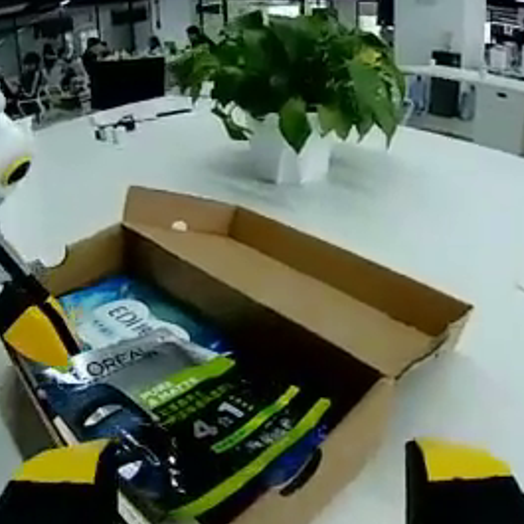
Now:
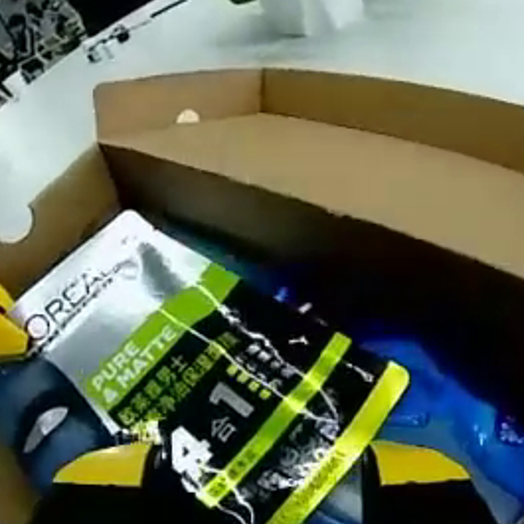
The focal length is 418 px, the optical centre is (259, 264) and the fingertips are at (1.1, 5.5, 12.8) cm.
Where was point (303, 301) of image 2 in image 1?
[227, 349]
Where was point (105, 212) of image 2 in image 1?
[113, 269]
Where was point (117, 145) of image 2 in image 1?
[135, 230]
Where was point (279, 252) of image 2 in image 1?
[217, 318]
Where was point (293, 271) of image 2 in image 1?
[221, 331]
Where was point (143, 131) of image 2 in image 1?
[152, 226]
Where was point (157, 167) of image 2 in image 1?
[155, 250]
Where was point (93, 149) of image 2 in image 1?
[117, 226]
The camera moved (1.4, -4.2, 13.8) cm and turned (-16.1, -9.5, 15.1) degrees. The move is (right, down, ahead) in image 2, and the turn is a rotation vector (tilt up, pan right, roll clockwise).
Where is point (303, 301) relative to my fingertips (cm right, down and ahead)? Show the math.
Match in image 1: (227, 349)
Lens distortion: small
With the camera's turn undone = (227, 349) rotated by (16.1, 9.5, -15.1) degrees = (304, 228)
Shift in y = 228 - 301 = -73 px
Pixels from centre = 228 - 264 = -36 px
Depth = (focal length * move down - pixels from centre * move ahead) / shift = (418 * (-4.2) - (-36) * 13.8) / (-73) = (-1755.6 - (-496.8)) / (-73) = -1258.8 / (-73) = 17.2 cm
Right of the camera = (x - centre x) * depth / focal length = (303 - 259) * 17.2 / 418 = 1.8 cm
Down from the camera = (y - centre y) * depth / focal length = (301 - 264) * 17.2 / 418 = 1.5 cm
Offset = (right, down, depth) - fingertips = (1.8, 1.5, 17.2) - (1.1, 5.5, 12.8) = (0.7, -4.0, 4.4) cm
Between the fingers? no
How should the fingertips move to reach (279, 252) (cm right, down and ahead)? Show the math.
Match in image 1: (217, 318)
Lens distortion: small
With the camera's turn undone = (217, 318) rotated by (16.1, 9.5, -15.1) degrees = (286, 201)
Shift in y = 201 - 252 = -51 px
Pixels from centre = 201 - 264 = -63 px
Depth = (focal length * move down - pixels from centre * move ahead) / shift = (418 * (-4.2) - (-63) * 13.8) / (-51) = (-1755.6 - (-869.4)) / (-51) = -886.2 / (-51) = 17.4 cm
Right of the camera = (x - centre x) * depth / focal length = (279 - 259) * 17.4 / 418 = 0.8 cm
Down from the camera = (y - centre y) * depth / focal length = (252 - 264) * 17.4 / 418 = -0.5 cm
Offset = (right, down, depth) - fingertips = (0.8, -0.5, 17.4) - (1.1, 5.5, 12.8) = (-0.3, -6.0, 4.6) cm
Between the fingers? no
